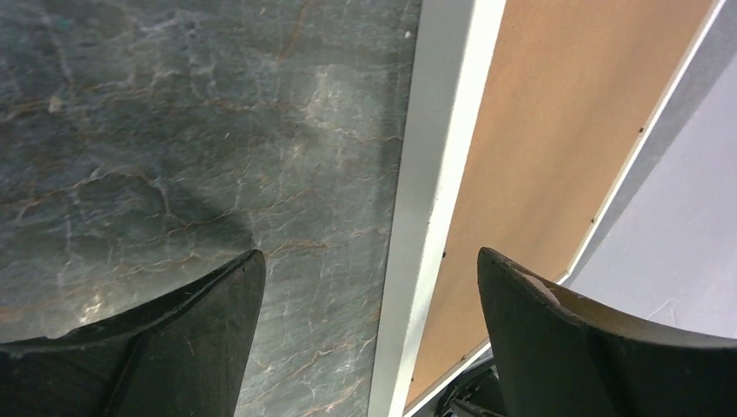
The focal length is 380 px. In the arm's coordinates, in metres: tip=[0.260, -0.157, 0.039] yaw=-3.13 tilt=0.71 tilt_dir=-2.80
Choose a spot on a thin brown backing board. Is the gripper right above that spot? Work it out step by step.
Thin brown backing board: pixel (587, 54)
Going straight down, the gripper lands at: (322, 215)
Offset right in the picture: about 0.200 m
Offset up in the picture: about 0.036 m
Picture right, in the arm's axes = (cos(yaw), sin(yaw)) = (cos(-3.13), sin(-3.13)) = (-1.000, -0.012)
Picture up, in the arm's axes = (-sin(yaw), cos(yaw)) = (0.012, -1.000)
Move = offset right * picture right + offset up * picture up = 0.200 * (-1.000, -0.012) + 0.036 * (0.012, -1.000) = (-0.200, -0.038) m
Goal = tip + move = (0.260, -0.157) + (-0.200, -0.038) = (0.060, -0.195) m
Distance to move = sqrt((-0.200)^2 + (-0.038)^2) = 0.204 m
Lined up (within 0.02 m)? 0.204 >= 0.02, so no
